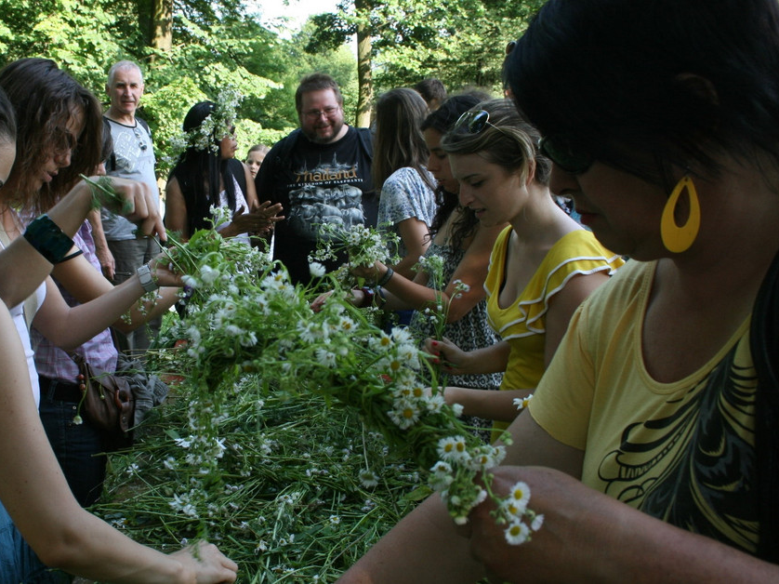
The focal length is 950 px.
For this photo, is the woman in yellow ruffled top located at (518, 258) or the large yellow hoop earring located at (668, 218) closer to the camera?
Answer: The large yellow hoop earring.
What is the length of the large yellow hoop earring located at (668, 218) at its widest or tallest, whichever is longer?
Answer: 0.08 meters.
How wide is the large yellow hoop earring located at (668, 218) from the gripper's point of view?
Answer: 0.04 meters.
